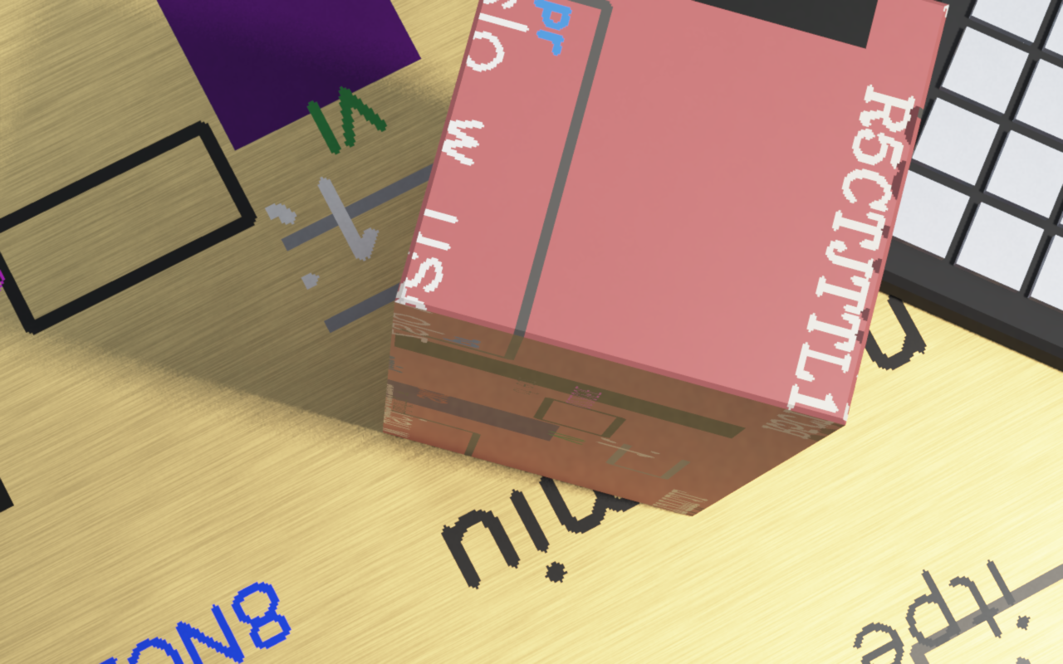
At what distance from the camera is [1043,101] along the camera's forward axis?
0.588m

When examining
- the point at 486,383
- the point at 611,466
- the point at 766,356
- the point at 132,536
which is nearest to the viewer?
the point at 766,356

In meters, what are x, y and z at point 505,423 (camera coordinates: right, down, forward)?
(-0.005, 0.019, 0.508)

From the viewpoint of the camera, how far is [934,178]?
0.586 metres

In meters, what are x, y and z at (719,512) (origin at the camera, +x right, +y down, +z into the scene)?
(0.044, 0.042, 0.585)

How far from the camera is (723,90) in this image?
1.333 ft

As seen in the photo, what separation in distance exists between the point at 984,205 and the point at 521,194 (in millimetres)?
211

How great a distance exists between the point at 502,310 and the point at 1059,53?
240mm

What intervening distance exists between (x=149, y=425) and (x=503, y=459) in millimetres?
83

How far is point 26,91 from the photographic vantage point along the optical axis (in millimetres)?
588

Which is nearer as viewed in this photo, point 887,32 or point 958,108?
point 887,32

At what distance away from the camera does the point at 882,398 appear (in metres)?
0.591

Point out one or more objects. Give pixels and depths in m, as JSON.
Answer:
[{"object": "box", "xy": [657, 236], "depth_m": 0.402}]

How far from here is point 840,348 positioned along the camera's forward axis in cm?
40.1

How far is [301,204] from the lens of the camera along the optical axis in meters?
0.589

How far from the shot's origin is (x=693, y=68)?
1.334 ft

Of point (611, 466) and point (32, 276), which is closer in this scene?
point (611, 466)

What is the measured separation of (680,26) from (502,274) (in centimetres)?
5.1
